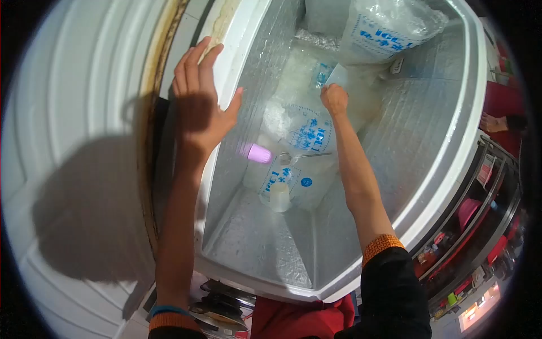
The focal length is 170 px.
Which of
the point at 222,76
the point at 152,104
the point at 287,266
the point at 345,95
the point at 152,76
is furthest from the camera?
the point at 287,266

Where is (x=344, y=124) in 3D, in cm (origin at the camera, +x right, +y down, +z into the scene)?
(20.1, -11.9, 41.1)

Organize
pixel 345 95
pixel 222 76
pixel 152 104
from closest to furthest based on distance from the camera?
pixel 152 104, pixel 222 76, pixel 345 95

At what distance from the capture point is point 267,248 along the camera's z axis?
591mm

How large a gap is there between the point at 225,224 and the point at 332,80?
2.153ft

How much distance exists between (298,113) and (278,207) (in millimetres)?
421

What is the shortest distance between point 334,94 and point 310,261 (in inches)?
23.70

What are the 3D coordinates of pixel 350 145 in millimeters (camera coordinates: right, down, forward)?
(195, -58, 373)

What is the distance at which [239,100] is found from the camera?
27.5 cm

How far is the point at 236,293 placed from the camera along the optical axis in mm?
944

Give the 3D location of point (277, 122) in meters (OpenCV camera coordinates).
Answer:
(0.038, -0.179, 0.632)

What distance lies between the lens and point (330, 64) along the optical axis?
601 millimetres

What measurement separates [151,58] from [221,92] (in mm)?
131

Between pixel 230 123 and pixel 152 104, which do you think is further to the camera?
pixel 230 123

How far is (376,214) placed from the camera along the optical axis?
26.1 centimetres

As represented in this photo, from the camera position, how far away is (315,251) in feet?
2.05

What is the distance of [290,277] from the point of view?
0.51 m

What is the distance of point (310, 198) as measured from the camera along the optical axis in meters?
0.81

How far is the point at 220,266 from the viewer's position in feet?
1.54

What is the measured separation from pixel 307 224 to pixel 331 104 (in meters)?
0.56

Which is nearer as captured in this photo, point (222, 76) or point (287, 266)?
point (222, 76)

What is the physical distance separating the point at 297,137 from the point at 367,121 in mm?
308

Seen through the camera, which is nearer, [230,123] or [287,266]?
[230,123]
